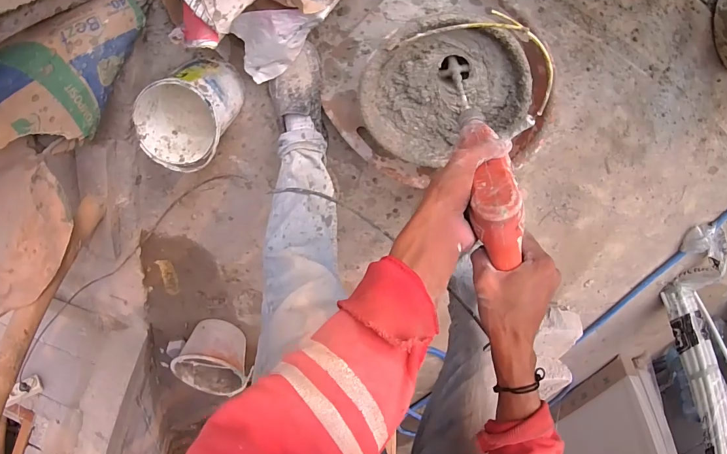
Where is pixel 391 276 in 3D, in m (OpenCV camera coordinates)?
(0.024, 0.041, 0.337)

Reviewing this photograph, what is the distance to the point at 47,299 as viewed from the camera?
641mm

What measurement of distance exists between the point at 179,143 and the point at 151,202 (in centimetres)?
34.3

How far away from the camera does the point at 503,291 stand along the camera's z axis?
358mm

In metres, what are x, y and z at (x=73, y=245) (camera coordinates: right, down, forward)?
(-0.662, 0.022, 0.746)

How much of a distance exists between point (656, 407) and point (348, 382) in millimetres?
1734

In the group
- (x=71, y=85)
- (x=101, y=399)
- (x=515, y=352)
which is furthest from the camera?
(x=101, y=399)

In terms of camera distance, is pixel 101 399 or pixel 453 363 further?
pixel 101 399

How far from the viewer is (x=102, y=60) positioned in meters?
0.558

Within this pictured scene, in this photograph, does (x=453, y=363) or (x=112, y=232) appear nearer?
(x=453, y=363)

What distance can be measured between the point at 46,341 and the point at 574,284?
1965 millimetres

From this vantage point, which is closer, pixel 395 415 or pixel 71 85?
pixel 395 415

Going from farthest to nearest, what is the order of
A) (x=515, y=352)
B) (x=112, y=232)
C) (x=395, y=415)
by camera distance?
(x=112, y=232), (x=515, y=352), (x=395, y=415)

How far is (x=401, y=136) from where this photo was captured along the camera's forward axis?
0.711m

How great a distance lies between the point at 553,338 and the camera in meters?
1.216

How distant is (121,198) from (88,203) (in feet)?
0.398

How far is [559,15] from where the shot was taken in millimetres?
670

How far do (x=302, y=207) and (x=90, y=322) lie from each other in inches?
47.00

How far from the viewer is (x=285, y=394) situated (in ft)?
0.927

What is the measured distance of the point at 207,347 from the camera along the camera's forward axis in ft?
4.109

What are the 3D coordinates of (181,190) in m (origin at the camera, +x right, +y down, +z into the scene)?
(-0.483, -0.108, 0.993)

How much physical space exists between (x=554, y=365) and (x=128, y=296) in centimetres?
152.1

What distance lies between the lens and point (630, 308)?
1235mm
